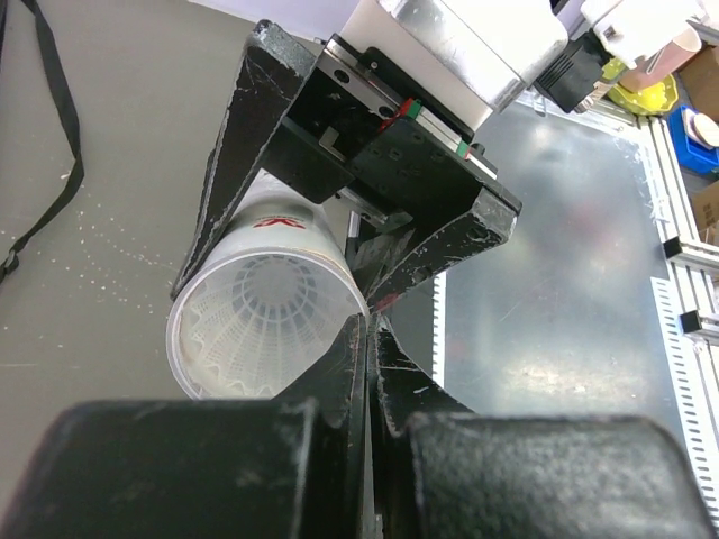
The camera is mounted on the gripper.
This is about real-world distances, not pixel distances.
The distance from the point at (407, 140) to the point at (172, 514) is 146 mm.
The distance from the point at (234, 491) to the point at (580, 304) is 648 mm.
The distance from the point at (62, 280) to the point at (128, 143) is 177 mm.
Checking the point at (580, 304) against the point at (296, 124), the farther from the camera turns out to be the point at (580, 304).
Measured from the camera, the point at (128, 143) is 502 mm away.
Behind the point at (234, 491), at a greater camera distance, sits the point at (62, 280), by 392 mm.
